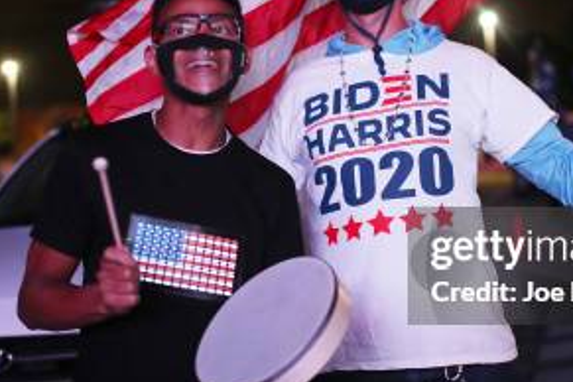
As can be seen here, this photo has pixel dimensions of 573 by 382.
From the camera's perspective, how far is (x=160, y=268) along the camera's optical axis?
2.65 m

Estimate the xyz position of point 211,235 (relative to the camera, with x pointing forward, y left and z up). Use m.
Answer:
(2.71, 0.17, -0.10)

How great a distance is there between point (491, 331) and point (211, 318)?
2.36ft

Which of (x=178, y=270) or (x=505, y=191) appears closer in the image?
(x=178, y=270)

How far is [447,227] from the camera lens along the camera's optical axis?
2912 millimetres

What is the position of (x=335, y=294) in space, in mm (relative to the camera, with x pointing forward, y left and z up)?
(2447, -104, -217)

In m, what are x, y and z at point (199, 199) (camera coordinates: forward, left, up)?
(2.73, 0.20, -0.02)

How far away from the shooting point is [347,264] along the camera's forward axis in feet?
9.69

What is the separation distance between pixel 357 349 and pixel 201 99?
28.8 inches

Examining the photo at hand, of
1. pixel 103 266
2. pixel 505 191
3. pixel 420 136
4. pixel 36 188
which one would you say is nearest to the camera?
pixel 103 266

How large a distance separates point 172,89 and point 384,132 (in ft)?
1.82

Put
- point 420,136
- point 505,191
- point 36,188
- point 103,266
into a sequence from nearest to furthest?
1. point 103,266
2. point 420,136
3. point 36,188
4. point 505,191

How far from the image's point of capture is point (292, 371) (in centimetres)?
236

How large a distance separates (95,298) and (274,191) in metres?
0.56

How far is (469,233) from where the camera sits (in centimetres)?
294

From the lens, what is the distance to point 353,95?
304 centimetres

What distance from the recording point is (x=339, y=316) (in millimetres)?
2433

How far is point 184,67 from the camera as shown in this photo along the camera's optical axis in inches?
113

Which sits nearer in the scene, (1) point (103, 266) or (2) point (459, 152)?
(1) point (103, 266)

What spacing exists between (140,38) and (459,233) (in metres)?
1.92

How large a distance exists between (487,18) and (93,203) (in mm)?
25027

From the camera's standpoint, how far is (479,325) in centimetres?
289

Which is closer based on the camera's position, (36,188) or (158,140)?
(158,140)
